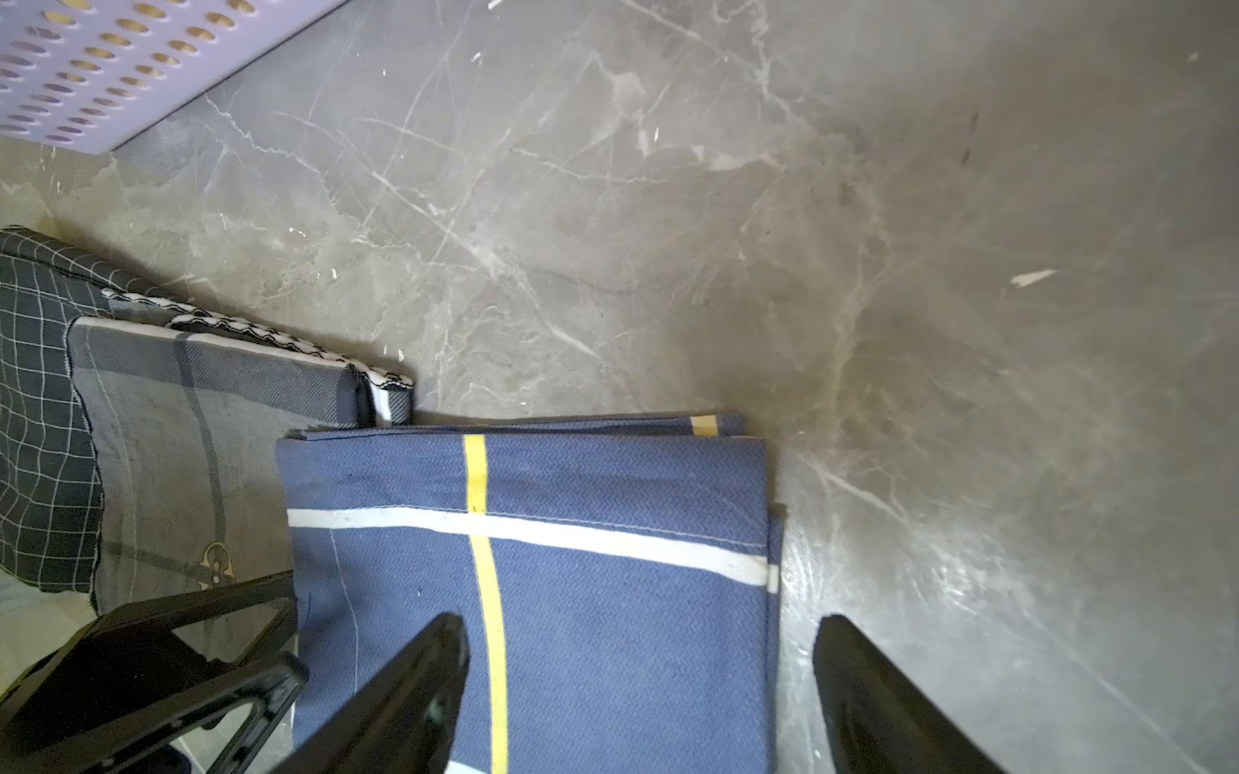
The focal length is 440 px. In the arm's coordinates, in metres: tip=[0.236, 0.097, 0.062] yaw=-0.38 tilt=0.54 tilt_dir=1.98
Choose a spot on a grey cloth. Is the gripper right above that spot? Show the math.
Grey cloth: pixel (195, 401)
Going straight down, the gripper lands at: (691, 541)
Gap right in the image ≈ -0.269 m
Gap up in the image ≈ 0.030 m
Image right, in the arm's axes = (cos(yaw), sin(yaw)) = (cos(-0.38), sin(-0.38)) = (0.929, -0.371)
Image up, in the arm's axes = (-sin(yaw), cos(yaw)) = (0.371, 0.929)
Move = gap right * image right + gap up * image up = -0.269 * (0.929, -0.371) + 0.030 * (0.371, 0.929) = (-0.239, 0.128) m
Target = tip + move = (0.236, 0.097) + (-0.239, 0.128) = (-0.003, 0.225) m
Length of the move = sqrt((-0.239)^2 + 0.128^2) = 0.271 m
Lined up (within 0.02 m)? 0.271 >= 0.02, so no
